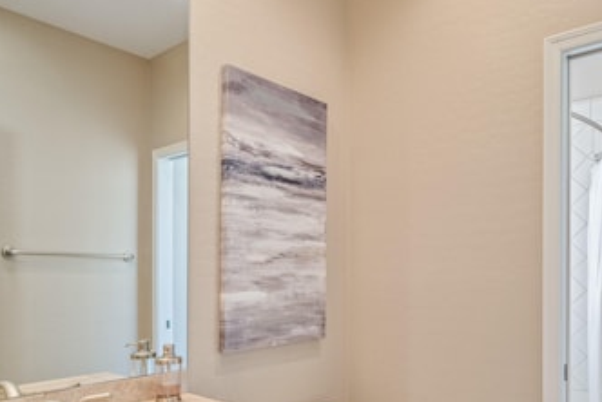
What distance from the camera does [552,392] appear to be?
149 centimetres

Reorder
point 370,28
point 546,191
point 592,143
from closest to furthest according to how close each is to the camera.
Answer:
point 546,191 < point 370,28 < point 592,143

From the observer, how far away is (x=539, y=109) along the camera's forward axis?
5.43 ft

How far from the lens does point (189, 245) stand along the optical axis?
5.57 feet

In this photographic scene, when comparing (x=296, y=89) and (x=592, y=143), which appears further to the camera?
(x=592, y=143)

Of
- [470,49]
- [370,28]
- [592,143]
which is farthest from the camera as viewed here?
[592,143]

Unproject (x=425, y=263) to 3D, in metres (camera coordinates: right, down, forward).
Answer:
(0.51, 0.25, 1.92)

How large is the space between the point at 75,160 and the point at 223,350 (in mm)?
754

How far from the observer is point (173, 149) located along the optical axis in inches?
67.8

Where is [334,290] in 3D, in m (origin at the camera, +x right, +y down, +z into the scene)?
(0.16, 0.40, 2.14)

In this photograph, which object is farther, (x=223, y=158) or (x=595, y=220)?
(x=595, y=220)

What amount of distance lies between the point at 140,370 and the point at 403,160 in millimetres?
1259

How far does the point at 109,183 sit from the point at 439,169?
3.84ft

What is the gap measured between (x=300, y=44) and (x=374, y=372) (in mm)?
1423

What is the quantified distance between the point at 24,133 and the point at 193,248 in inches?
22.0

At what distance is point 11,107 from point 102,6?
0.43m

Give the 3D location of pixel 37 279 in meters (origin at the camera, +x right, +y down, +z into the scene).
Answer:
(-0.71, 0.23, 1.44)

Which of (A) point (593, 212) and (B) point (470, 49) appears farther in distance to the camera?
(A) point (593, 212)

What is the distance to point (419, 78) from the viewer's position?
2032 millimetres

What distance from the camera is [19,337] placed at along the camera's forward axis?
1.40 metres

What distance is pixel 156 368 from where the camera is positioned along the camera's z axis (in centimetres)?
160

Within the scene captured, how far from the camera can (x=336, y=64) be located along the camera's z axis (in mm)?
2277

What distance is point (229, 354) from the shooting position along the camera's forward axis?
175cm
